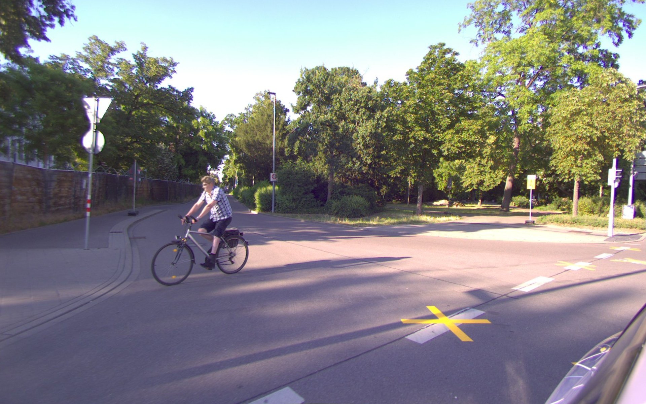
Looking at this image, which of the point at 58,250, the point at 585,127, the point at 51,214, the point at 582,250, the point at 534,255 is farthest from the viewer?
the point at 585,127

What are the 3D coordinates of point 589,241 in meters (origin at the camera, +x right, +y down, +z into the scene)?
(10.37, 1.59, 12.80)

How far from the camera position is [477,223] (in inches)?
751

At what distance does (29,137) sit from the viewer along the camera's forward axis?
18205mm

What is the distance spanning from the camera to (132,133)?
26.5 meters

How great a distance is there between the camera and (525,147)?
3315cm

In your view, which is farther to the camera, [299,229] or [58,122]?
[58,122]

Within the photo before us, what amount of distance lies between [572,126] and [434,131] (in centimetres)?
799

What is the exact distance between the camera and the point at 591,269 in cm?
710

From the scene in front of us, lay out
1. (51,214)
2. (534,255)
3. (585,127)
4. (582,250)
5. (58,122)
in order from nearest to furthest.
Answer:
(534,255) < (582,250) < (51,214) < (58,122) < (585,127)

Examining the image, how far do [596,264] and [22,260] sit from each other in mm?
12414

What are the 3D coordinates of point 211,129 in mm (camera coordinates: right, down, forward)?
(-19048, -11717, 59254)

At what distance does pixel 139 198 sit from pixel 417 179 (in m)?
22.3

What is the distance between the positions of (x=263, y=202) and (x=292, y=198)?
9.17 ft

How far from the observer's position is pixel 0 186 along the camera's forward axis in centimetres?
1051

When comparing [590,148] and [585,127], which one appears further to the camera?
[590,148]

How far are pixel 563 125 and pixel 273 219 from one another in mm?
18128

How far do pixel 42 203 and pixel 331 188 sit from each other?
622 inches

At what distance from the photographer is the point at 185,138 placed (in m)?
58.6

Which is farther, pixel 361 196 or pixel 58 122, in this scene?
pixel 361 196

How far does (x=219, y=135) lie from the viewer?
60275 mm

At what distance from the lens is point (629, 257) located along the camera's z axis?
8780 mm

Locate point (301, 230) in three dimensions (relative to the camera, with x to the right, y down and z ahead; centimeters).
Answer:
(-71, 128, 1400)
